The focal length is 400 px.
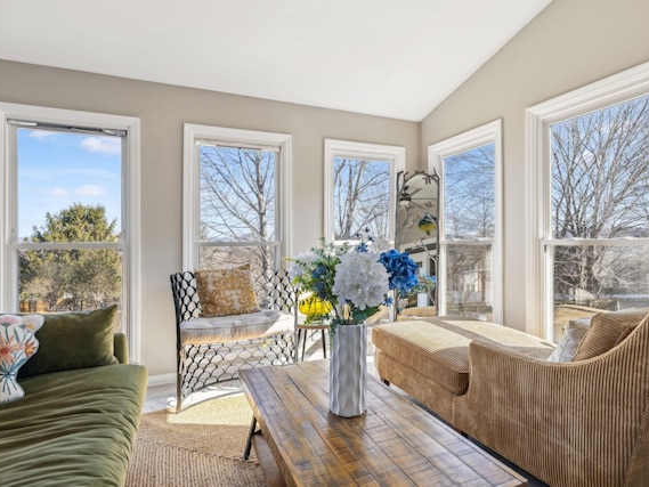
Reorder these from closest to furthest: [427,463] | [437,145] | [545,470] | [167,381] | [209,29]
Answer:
1. [427,463]
2. [545,470]
3. [209,29]
4. [167,381]
5. [437,145]

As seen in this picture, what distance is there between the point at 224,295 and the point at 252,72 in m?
1.84

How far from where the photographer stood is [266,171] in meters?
3.72

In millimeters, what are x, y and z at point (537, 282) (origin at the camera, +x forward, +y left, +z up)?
(2951, -1599, -291)

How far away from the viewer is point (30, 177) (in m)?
3.01

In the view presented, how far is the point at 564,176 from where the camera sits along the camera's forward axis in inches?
112

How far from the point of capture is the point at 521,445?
171 cm

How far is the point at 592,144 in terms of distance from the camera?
8.63 ft

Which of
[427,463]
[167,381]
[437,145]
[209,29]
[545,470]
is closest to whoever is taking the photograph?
[427,463]

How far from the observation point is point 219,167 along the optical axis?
3570 millimetres

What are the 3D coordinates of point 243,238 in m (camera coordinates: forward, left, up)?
(3.64, 0.74, 0.04)

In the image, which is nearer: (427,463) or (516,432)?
(427,463)

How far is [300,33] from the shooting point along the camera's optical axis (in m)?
2.90

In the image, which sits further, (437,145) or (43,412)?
(437,145)

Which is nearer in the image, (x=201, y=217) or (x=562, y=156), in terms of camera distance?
(x=562, y=156)

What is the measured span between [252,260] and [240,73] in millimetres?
1599

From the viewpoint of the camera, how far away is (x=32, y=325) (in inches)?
80.1

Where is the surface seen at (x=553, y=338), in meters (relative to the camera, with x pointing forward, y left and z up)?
(2.93, -1.70, -0.70)

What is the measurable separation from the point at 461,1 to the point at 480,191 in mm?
1548

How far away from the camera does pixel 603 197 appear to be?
2.55 meters

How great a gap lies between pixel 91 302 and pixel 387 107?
3165 mm

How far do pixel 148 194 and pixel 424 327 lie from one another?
239cm

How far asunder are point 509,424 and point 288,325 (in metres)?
1.77
